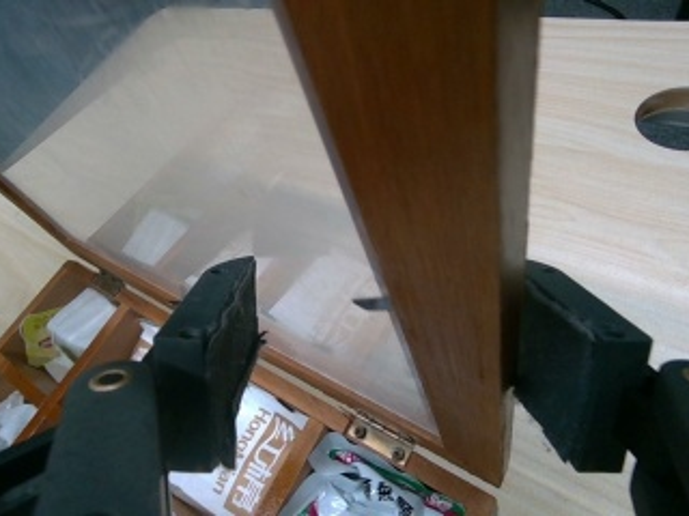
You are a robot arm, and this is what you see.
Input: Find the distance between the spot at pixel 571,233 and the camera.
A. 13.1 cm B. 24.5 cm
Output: B
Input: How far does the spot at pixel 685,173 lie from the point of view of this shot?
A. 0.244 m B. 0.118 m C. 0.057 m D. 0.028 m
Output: A
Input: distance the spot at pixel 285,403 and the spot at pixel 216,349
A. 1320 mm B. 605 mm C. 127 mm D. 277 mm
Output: C
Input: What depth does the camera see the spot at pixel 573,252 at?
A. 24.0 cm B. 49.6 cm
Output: A
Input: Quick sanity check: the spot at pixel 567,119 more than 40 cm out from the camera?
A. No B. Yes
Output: A
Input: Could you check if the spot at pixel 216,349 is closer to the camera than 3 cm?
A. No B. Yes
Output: A
